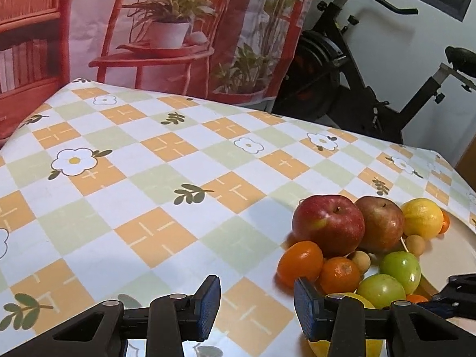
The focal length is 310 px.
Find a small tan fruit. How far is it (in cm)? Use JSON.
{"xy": [361, 260], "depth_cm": 28.6}
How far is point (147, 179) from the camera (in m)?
0.319
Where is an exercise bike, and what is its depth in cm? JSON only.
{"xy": [311, 91], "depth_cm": 143.1}
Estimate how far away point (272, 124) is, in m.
0.511
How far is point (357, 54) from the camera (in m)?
1.460
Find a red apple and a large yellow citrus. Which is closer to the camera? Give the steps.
Red apple: pixel (329, 221), depth ≈ 26.7 cm
Large yellow citrus: pixel (424, 218), depth ≈ 33.4 cm
Comparison: 26.7 < 33.4
Answer: red apple
